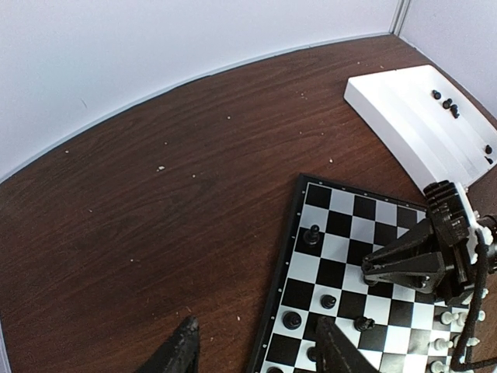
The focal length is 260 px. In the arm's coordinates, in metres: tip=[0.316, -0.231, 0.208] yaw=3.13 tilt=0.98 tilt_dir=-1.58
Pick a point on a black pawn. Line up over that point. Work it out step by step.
Black pawn: pixel (311, 236)
Going straight down, the gripper lands at: (258, 335)
Error right in the picture ~ 0.062 m
Error up in the picture ~ 0.110 m
Picture right, in the arm's axes = (cos(yaw), sin(yaw)) = (cos(3.13), sin(3.13)) = (-1.000, 0.012)
Picture up, in the arm's axes = (-sin(yaw), cos(yaw)) = (-0.012, -1.000)
Move = error right * picture right + error up * picture up = 0.062 * (-1.000, 0.012) + 0.110 * (-0.012, -1.000) = (-0.063, -0.109) m
Target = tip + move = (0.316, -0.231) + (-0.063, -0.109) = (0.253, -0.340) m
Distance to move = sqrt((-0.063)**2 + (-0.109)**2) = 0.126 m
Lined up before moving (within 0.02 m)? 0.126 >= 0.02, so no
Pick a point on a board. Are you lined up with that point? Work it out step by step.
Board: pixel (358, 221)
Going straight down, the gripper lands at: (258, 335)
Error right in the picture ~ 0.125 m
Error up in the picture ~ 0.130 m
Picture right, in the arm's axes = (cos(yaw), sin(yaw)) = (cos(3.13), sin(3.13)) = (-1.000, 0.012)
Picture up, in the arm's axes = (-sin(yaw), cos(yaw)) = (-0.012, -1.000)
Move = error right * picture right + error up * picture up = 0.125 * (-1.000, 0.012) + 0.130 * (-0.012, -1.000) = (-0.127, -0.129) m
Target = tip + move = (0.316, -0.231) + (-0.127, -0.129) = (0.189, -0.360) m
Distance to move = sqrt((-0.127)**2 + (-0.129)**2) = 0.181 m
Lined up (within 0.02 m)? 0.181 >= 0.02, so no
